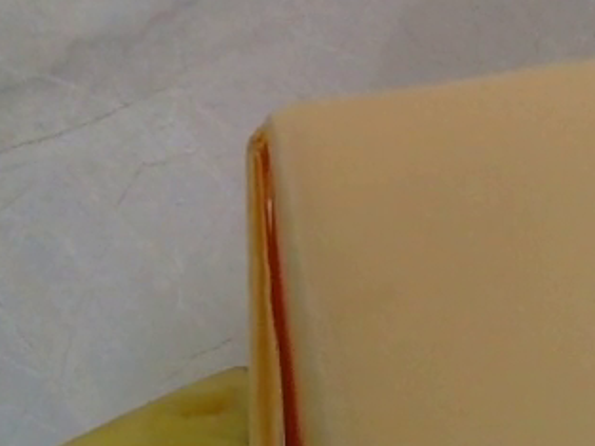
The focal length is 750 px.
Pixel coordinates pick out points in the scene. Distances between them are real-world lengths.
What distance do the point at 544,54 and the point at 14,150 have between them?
0.411 feet

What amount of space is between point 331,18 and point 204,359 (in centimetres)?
8.2

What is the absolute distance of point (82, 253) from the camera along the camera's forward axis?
0.160 meters

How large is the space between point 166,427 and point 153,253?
3.43 inches

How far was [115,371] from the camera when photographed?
15.8cm

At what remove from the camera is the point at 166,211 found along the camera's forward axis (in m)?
0.163

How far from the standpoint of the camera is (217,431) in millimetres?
77

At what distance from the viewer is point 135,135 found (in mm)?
164

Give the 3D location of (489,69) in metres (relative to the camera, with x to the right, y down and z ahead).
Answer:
(0.046, -0.037, 0.174)

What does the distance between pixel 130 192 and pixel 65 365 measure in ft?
0.124

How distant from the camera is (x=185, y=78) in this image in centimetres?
16.7

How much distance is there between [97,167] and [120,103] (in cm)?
1.5

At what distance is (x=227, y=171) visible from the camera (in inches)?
6.51

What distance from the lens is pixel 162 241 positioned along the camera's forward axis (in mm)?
162

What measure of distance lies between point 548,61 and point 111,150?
0.105 m

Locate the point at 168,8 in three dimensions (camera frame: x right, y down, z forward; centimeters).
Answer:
(-3.0, -5.0, 16.9)

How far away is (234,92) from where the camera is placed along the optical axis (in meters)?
0.168

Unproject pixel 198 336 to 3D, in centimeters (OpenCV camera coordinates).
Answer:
(-2.1, 2.4, 16.0)
